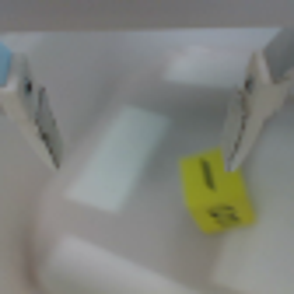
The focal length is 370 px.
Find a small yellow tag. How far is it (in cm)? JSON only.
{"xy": [211, 190], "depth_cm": 22.2}
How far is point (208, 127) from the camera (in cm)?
29.2
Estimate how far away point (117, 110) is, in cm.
32.7
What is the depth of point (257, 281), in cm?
21.8
